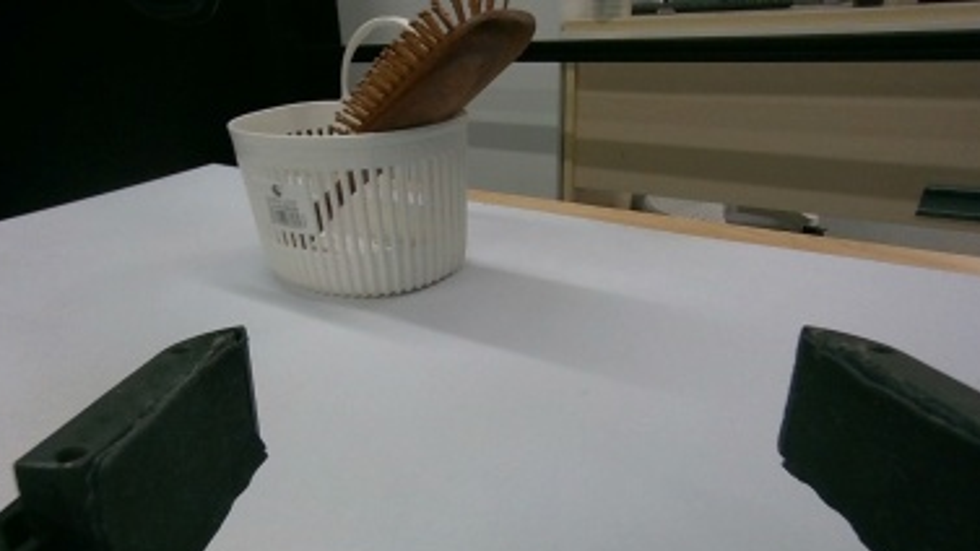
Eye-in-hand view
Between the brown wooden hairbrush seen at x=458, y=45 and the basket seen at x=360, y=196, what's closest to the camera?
The brown wooden hairbrush is closest.

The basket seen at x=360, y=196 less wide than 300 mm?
Yep

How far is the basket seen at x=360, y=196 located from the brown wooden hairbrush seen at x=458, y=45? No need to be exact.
Close to 0.10 m.

